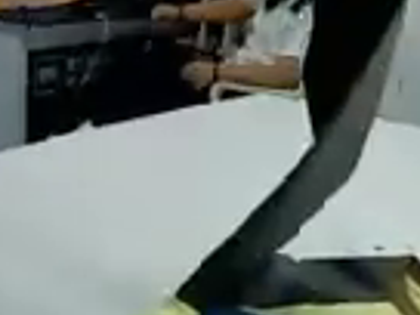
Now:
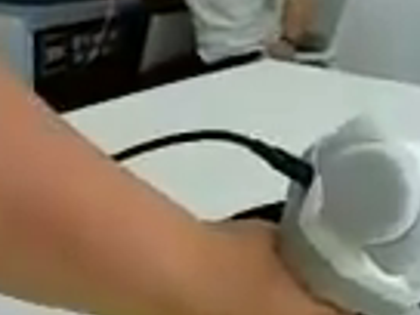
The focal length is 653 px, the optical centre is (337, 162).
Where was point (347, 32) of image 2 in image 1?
hidden
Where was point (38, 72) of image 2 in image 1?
[31, 91]
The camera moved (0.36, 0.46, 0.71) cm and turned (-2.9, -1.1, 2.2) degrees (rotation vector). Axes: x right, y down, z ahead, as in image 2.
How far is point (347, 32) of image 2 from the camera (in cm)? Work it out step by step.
Same point in image 1: hidden, so can't triangulate
Depth by eye ≈ 293.2 cm
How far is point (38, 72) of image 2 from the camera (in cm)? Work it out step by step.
Same point in image 1: (31, 91)
Lens distortion: too large to triangulate
Depth by eye ≈ 210.1 cm
